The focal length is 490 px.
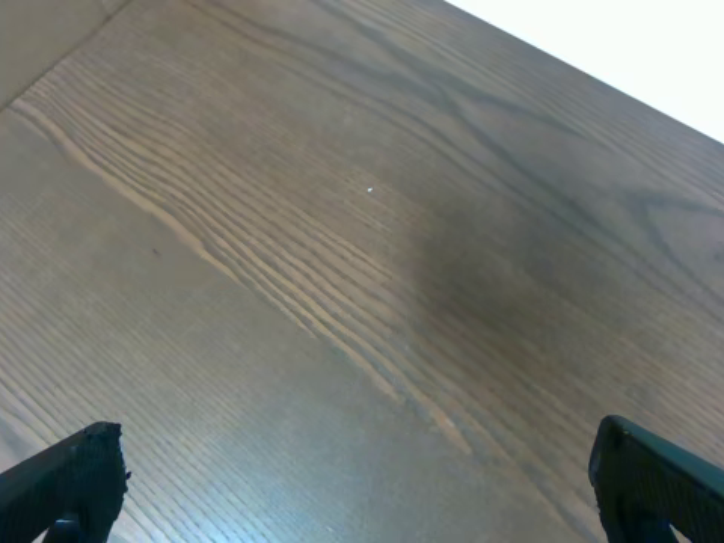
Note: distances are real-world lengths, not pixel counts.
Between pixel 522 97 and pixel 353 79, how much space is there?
0.525ft

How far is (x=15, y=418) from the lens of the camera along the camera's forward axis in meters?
0.354

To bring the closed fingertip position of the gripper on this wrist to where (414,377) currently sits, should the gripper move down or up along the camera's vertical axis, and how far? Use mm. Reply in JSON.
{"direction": "down", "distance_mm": 46}

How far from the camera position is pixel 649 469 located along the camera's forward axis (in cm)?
8.0

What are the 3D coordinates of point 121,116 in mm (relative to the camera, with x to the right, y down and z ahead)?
(-226, -145, 451)

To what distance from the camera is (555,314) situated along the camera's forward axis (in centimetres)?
39.0

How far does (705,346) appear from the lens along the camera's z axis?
382 mm

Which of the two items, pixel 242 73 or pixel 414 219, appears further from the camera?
pixel 242 73

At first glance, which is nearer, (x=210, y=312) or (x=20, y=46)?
(x=210, y=312)

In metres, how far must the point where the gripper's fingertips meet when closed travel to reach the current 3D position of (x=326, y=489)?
0.274

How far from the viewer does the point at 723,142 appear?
0.446m

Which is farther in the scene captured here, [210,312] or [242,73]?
[242,73]

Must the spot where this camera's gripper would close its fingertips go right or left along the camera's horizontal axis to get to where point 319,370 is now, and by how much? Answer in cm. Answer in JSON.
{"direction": "left", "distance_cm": 2.9}

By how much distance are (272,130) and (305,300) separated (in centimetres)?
16.8

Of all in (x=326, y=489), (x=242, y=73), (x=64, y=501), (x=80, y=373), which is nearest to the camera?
(x=64, y=501)

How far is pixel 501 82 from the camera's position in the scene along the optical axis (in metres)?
0.469

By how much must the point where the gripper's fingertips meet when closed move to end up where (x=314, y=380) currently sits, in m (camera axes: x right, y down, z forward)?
(-0.032, 0.048, 0.273)

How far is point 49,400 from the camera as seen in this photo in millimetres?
359

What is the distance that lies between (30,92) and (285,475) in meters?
0.431

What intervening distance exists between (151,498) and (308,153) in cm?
30.2

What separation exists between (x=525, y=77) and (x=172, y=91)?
33.8cm

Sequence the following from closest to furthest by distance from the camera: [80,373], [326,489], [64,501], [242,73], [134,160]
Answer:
[64,501] → [326,489] → [80,373] → [134,160] → [242,73]

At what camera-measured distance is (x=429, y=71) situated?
473 millimetres

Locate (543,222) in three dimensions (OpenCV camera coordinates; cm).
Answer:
(15.3, -4.1, 41.7)

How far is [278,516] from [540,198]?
327 millimetres

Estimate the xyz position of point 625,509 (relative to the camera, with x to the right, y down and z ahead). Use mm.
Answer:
(47, 42, 87)

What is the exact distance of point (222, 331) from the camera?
1.247 ft
